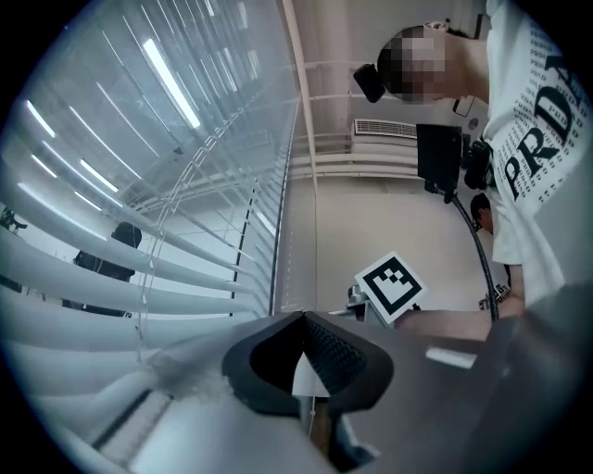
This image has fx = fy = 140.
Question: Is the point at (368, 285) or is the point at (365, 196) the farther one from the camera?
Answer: The point at (365, 196)

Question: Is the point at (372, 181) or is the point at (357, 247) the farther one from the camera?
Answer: The point at (372, 181)

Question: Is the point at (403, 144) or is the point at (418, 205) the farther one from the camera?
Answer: The point at (418, 205)

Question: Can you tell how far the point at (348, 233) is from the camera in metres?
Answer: 1.44 m

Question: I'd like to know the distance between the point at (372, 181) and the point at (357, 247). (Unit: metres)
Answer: 0.97 m

